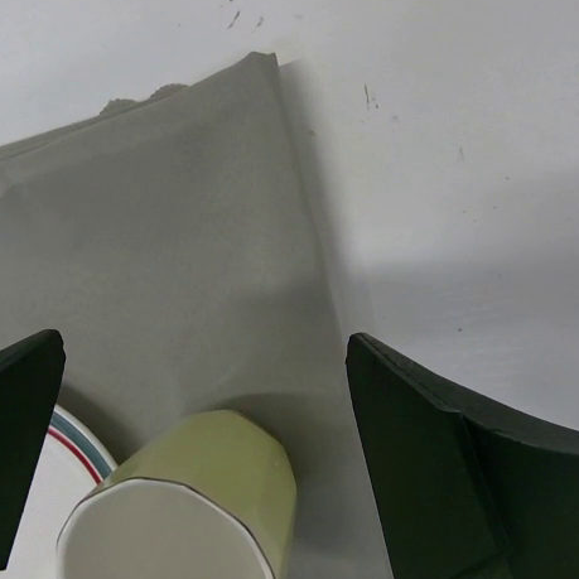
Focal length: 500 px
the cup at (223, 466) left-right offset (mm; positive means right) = 7
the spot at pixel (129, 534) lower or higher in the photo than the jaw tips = lower
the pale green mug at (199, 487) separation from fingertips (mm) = 56
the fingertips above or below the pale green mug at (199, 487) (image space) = above
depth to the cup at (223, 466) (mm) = 192
